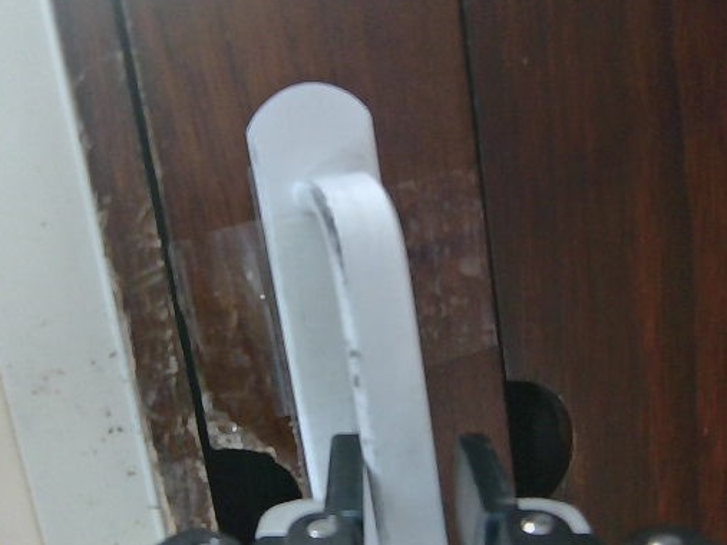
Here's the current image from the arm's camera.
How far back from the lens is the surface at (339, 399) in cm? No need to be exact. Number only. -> 16
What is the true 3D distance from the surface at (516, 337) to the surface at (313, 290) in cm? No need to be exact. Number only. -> 6
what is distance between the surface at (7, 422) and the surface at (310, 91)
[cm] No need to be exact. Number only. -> 10
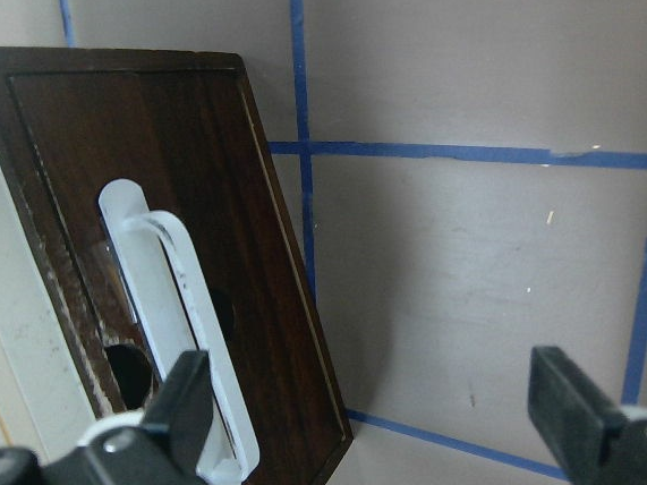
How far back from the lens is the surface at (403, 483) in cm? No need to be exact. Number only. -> 47
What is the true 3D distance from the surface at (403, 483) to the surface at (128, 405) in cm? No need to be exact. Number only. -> 28
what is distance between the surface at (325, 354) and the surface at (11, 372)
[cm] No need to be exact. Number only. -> 25
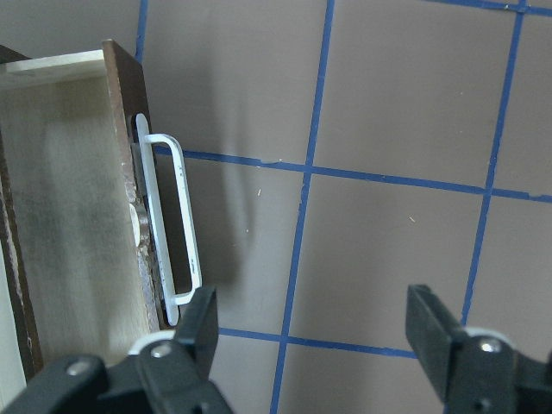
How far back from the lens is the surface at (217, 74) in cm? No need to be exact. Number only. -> 52
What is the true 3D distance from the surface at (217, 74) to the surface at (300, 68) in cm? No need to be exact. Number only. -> 11
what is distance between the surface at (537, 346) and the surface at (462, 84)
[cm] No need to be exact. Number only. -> 37
